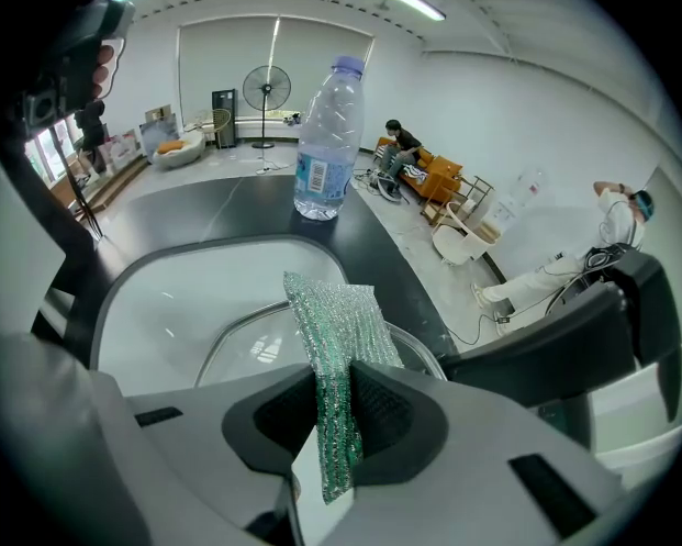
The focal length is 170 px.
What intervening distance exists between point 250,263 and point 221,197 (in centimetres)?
13.7

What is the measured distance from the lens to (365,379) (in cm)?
8.1

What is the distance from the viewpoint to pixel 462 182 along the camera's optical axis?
1.959 metres

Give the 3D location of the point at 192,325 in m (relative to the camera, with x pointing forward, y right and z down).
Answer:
(0.162, -0.189, 0.066)

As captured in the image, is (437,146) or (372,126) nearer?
(437,146)

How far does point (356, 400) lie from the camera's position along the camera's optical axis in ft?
0.289

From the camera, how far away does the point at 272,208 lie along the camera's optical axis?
228 millimetres

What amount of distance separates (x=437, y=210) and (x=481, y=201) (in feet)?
2.537

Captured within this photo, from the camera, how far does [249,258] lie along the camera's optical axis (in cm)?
19.8

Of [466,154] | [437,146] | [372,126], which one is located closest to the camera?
[466,154]

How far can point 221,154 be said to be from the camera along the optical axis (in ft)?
7.105

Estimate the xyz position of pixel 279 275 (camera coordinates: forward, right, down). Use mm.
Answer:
(203, -79, 3)

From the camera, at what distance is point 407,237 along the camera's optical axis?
1643 mm

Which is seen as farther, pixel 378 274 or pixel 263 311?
pixel 378 274

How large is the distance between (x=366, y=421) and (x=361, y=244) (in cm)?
19.7

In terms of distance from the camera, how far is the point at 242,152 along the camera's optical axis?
2.294m

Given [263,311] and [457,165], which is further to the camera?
[457,165]

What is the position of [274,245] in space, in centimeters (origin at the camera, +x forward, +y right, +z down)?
(21.1, -9.0, -3.7)

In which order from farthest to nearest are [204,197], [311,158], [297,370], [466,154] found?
[466,154]
[204,197]
[311,158]
[297,370]

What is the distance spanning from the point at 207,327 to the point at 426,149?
11.983 ft

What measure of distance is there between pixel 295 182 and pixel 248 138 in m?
3.954

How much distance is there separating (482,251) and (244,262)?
231.7 cm

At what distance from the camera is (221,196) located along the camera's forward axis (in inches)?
8.74
